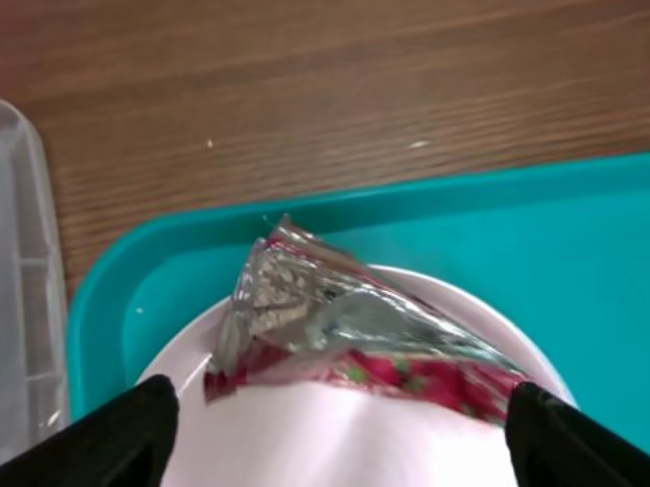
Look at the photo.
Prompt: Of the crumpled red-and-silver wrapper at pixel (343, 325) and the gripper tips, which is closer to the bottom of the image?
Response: the gripper tips

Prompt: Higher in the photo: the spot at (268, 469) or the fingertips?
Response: the fingertips

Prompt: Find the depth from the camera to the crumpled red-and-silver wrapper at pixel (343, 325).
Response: 153 mm

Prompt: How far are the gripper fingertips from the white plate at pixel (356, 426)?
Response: 92 mm

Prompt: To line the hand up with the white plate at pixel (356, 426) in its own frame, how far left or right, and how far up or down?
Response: 6 mm right and 72 mm down

